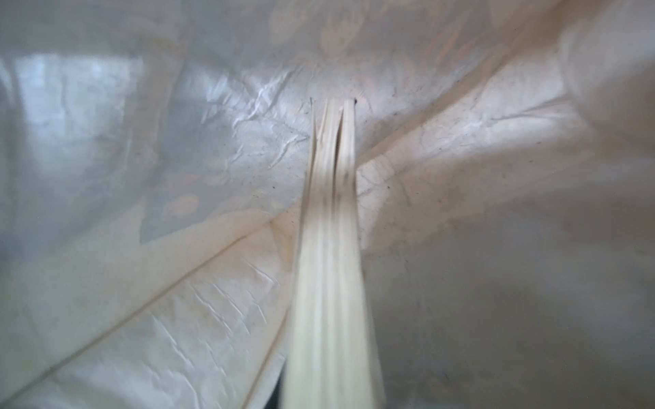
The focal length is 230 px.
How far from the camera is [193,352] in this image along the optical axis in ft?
0.555

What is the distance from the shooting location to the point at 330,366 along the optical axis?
0.189 ft

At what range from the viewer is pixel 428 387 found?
150 millimetres

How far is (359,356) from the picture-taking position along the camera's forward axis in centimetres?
5.8

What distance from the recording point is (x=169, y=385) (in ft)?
0.503

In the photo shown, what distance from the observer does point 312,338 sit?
6.0 cm

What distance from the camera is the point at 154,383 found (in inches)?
5.88

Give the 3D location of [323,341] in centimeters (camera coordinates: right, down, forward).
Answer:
(0.0, 3.4, 5.9)

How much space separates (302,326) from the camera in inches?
2.42

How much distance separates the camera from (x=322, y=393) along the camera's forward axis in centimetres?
5.5
